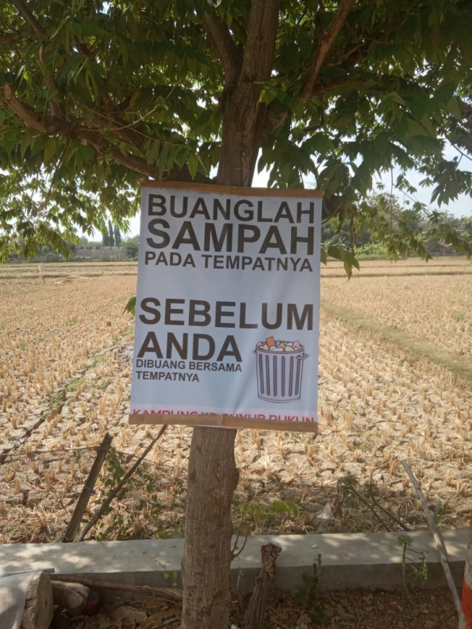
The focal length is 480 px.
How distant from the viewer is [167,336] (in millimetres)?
2092

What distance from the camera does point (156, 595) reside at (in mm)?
2576

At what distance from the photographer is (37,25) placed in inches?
81.0

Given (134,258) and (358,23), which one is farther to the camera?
(134,258)

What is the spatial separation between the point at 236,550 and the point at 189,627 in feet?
1.92

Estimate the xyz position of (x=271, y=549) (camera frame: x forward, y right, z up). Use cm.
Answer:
(248, 18, -120)

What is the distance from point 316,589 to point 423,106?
2.42m

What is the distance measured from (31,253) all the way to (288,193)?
259 centimetres

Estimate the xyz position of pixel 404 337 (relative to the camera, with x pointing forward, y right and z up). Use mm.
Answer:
(10180, 3552, -489)

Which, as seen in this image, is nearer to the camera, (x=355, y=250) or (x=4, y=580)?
(x=4, y=580)

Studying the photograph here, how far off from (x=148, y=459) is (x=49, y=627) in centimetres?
220

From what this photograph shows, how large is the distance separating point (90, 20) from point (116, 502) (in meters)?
3.19

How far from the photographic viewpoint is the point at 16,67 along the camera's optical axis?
304 cm

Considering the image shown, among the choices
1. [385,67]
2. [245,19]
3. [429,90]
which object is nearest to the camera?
[429,90]

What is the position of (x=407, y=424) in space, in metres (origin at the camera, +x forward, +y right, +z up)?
(5.58, 1.98, -1.27)

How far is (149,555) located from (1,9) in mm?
3303

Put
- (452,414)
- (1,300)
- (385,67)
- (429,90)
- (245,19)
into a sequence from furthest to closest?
(1,300) > (452,414) > (385,67) > (245,19) > (429,90)

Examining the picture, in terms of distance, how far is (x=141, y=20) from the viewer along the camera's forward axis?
240cm

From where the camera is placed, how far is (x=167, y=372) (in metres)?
2.10

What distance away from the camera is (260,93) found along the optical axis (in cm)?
208

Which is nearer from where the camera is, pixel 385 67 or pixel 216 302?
pixel 216 302

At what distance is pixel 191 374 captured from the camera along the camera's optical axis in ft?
6.88

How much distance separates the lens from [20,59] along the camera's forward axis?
3004 millimetres
